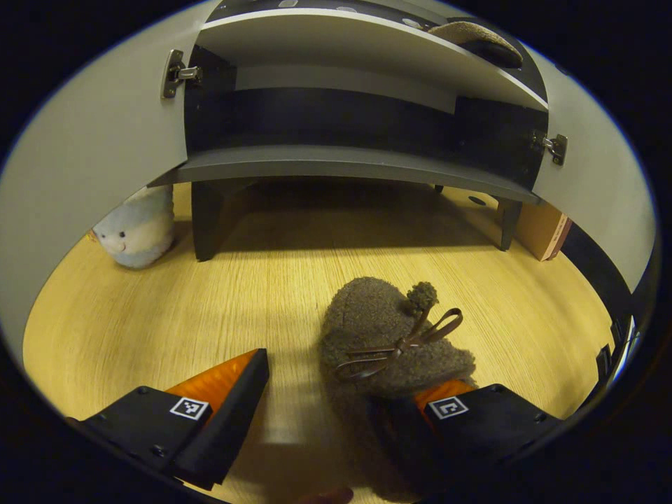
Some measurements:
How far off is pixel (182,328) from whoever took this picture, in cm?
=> As far as I can tell, pixel (182,328) is 16.4 cm from the camera.
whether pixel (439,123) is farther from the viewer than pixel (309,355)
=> Yes
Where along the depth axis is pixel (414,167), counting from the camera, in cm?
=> The image puts pixel (414,167) at a depth of 21.8 cm.
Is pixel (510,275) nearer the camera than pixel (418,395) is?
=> No
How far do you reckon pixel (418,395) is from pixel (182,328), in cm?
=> Pixel (418,395) and pixel (182,328) are 20.3 cm apart.
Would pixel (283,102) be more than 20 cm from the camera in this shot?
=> Yes
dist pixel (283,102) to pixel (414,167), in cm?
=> The Euclidean distance from pixel (283,102) to pixel (414,167) measures 32.8 cm.
